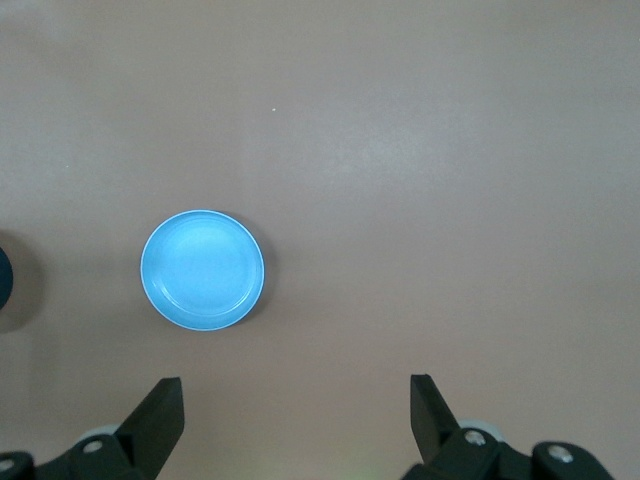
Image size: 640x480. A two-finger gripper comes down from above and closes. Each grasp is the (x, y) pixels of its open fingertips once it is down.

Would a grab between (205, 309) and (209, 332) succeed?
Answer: Yes

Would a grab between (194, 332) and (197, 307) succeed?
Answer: Yes

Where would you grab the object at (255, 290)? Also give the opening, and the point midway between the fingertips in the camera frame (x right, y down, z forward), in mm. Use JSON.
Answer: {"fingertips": [[208, 302], [208, 338]], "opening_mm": 62, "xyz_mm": [-190, 132, 646]}

